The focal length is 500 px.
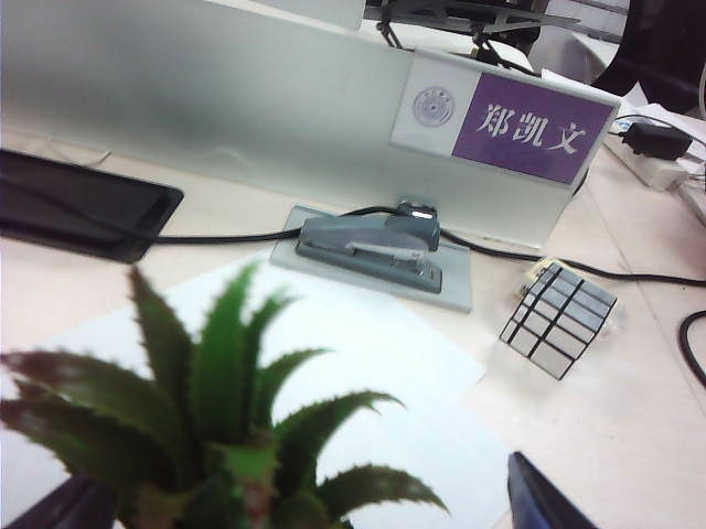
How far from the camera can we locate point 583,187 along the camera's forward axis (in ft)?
2.21

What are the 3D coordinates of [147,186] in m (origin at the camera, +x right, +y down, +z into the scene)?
(-0.199, -0.071, 0.472)

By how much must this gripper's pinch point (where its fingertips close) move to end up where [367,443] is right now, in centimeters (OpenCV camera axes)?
(1.4, 7.9, 22.7)

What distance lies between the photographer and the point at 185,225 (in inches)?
17.73

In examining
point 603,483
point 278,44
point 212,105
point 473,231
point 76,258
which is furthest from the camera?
point 473,231

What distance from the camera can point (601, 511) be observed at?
32.0 cm

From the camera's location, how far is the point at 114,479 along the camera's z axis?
3.48 inches

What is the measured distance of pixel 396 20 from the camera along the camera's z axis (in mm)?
609

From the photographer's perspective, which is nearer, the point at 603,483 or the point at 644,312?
the point at 603,483

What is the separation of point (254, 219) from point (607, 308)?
31.4cm

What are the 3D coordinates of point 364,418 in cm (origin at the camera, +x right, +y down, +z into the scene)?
(0.3, 10.4, 33.6)

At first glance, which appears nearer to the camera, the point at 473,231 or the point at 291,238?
the point at 291,238

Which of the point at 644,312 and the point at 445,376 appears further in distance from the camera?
the point at 644,312

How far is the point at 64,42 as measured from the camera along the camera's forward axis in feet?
1.48

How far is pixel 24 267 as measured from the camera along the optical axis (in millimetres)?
375

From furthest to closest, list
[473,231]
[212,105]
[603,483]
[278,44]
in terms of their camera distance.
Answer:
[473,231] > [212,105] > [278,44] > [603,483]

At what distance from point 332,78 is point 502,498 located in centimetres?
35.5

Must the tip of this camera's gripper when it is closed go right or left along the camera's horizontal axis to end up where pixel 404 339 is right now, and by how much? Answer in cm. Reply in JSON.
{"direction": "right", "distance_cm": 4.5}

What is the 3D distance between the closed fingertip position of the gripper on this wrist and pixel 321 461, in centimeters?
23.0

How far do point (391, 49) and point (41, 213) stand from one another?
319mm

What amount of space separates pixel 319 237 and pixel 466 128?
164 mm

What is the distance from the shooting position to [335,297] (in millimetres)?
419

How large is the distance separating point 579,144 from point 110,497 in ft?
1.51

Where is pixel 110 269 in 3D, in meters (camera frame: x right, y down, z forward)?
(-0.193, 0.005, 0.391)

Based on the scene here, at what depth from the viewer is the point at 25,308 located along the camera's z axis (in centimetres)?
34.8

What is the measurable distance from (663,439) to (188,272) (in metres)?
0.39

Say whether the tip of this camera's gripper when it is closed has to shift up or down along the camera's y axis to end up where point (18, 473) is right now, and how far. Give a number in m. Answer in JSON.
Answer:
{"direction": "down", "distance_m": 0.075}
